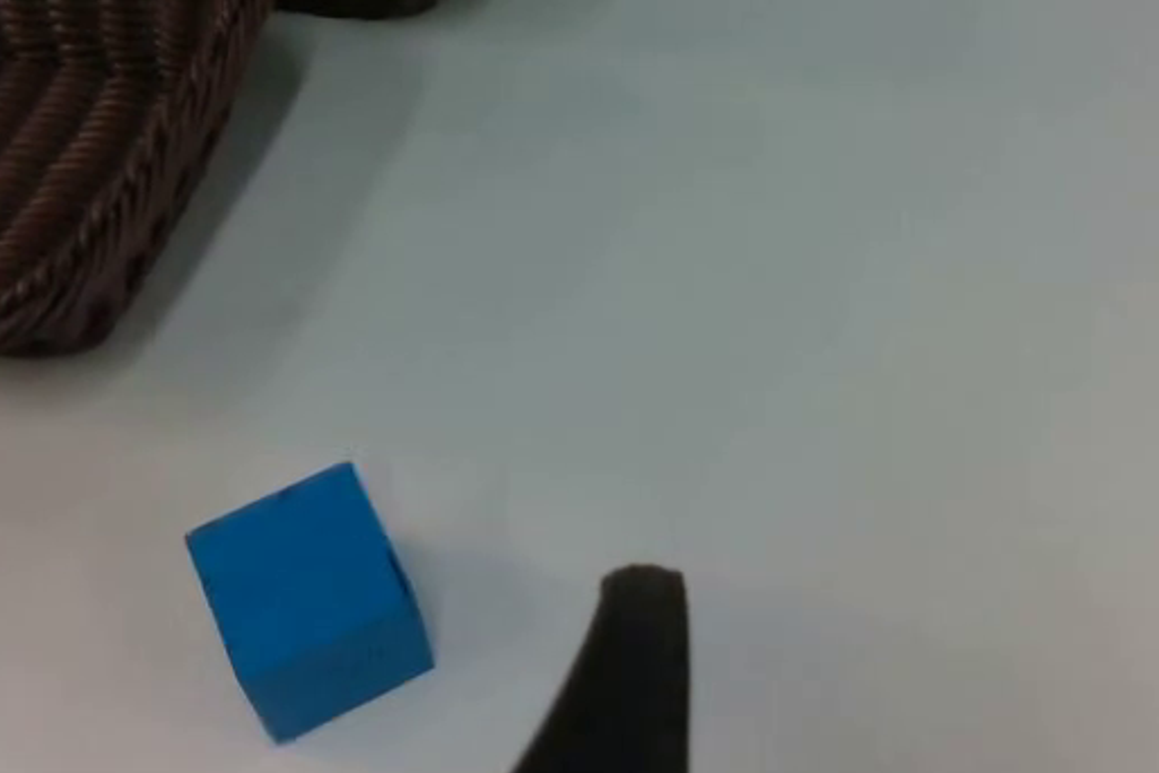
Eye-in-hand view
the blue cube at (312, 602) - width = 4.9 centimeters
